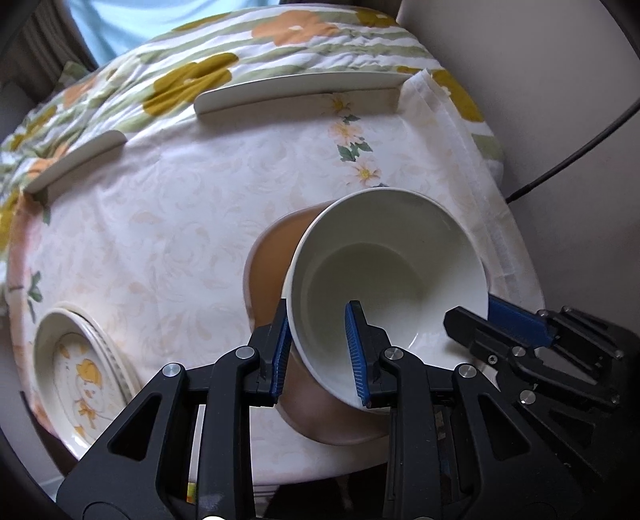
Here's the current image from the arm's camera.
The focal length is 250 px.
Seen from the camera, the surface at (x=173, y=360) lies at a depth of 18.5 cm.
Between the surface at (x=332, y=117) and the surface at (x=199, y=313), the nearer to the camera turns out to be the surface at (x=199, y=313).
In this image, the depth of the surface at (x=469, y=220) is roughly 23.0 cm.
Of the surface at (x=195, y=272) and the surface at (x=424, y=257), the one with the larger depth is the surface at (x=195, y=272).
The surface at (x=421, y=201) lies at roughly 13.6 cm from the camera.
The straight-line distance between the surface at (x=332, y=117) and the surface at (x=424, y=257) is 20.6 cm.
distance from the surface at (x=195, y=272) to the surface at (x=199, y=313) is roughly 4.0 cm
